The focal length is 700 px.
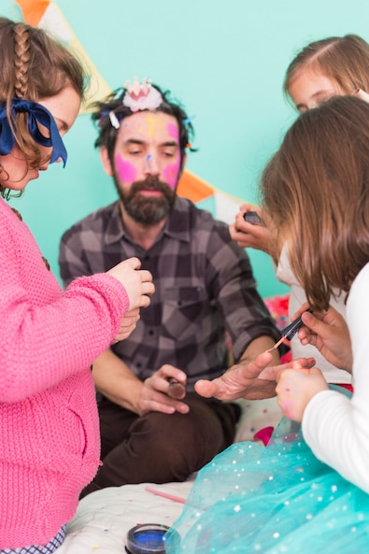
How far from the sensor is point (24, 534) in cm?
100

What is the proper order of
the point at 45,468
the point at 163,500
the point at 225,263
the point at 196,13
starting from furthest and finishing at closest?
the point at 196,13 > the point at 225,263 > the point at 163,500 > the point at 45,468

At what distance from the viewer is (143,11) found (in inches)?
84.2

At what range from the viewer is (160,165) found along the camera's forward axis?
1806mm

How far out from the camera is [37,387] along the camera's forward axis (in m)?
0.90

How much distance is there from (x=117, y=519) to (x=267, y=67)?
4.67ft

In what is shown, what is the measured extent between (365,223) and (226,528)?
0.43 m

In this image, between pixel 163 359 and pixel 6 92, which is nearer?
pixel 6 92

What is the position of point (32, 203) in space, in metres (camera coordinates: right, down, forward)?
(-0.48, -0.23, 2.21)

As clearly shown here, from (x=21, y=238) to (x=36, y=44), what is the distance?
312 millimetres

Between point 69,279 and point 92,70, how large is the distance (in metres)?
0.70

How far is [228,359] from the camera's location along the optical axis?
1.92m

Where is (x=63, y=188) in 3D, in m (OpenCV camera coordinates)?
(-0.38, -0.28, 2.23)

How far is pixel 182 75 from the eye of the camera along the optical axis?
2151 mm

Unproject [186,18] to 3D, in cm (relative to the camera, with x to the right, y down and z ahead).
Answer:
(1, -79, 212)

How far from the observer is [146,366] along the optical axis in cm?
179

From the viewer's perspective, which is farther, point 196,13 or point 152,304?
point 196,13

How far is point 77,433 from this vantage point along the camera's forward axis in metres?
1.07

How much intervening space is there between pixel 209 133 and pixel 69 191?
19.0 inches

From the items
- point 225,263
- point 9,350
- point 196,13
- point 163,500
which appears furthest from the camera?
point 196,13

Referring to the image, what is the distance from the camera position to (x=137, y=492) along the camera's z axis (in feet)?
4.47

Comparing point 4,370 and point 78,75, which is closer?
point 4,370

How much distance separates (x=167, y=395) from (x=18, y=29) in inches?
33.6
